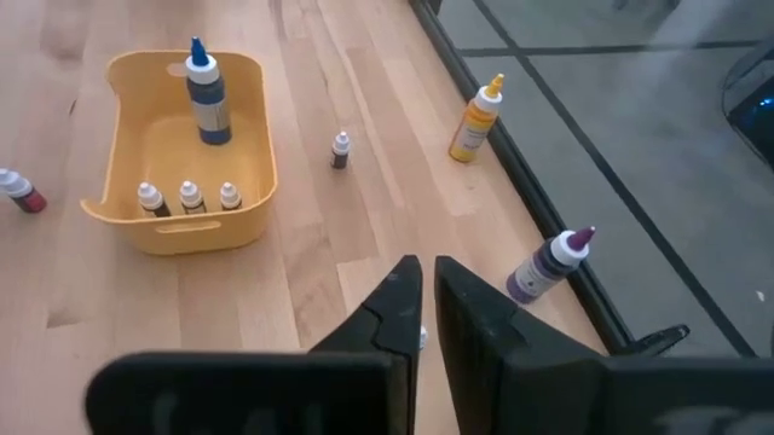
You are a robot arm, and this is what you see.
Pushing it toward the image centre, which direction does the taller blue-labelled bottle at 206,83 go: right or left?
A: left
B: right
B
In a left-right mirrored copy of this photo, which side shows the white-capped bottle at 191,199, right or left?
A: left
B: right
B
